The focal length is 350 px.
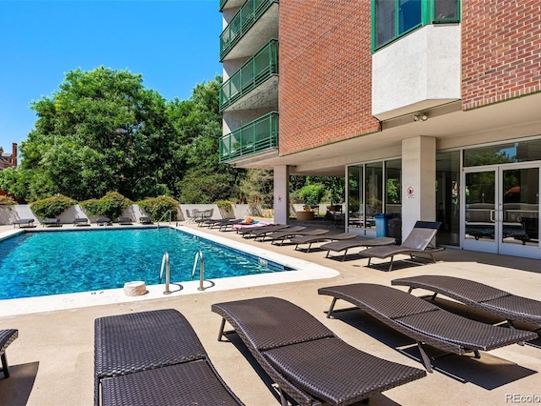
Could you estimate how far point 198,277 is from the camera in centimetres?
823

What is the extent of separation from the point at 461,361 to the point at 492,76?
5.56 m

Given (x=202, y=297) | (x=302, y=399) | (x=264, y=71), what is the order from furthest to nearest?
(x=264, y=71), (x=202, y=297), (x=302, y=399)

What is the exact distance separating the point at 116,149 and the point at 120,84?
6174 millimetres

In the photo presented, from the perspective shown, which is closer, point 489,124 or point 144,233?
point 489,124

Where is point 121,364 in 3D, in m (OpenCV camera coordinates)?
(-1.05, 1.14, 2.42)

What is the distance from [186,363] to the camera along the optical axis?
8.21 ft

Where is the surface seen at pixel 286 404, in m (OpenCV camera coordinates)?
(0.11, 1.40, 2.42)

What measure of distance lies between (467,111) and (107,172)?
2795cm

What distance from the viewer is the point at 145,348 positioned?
106 inches

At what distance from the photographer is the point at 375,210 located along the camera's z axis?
13.6 meters

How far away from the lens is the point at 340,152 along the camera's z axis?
13808 millimetres

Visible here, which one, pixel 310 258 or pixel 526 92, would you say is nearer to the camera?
pixel 526 92

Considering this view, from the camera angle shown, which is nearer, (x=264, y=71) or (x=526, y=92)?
(x=526, y=92)

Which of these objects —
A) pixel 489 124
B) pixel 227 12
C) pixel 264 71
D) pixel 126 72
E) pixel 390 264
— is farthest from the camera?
pixel 126 72

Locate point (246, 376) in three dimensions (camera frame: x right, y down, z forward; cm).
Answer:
(-21, 151, 302)

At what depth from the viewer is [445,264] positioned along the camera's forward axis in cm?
818

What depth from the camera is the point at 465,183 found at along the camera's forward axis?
10397 millimetres

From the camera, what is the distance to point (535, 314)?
351 cm

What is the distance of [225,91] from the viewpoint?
20268mm

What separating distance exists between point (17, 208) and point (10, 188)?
15.8m

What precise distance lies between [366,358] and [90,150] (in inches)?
1182

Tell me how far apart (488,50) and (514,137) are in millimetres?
3451
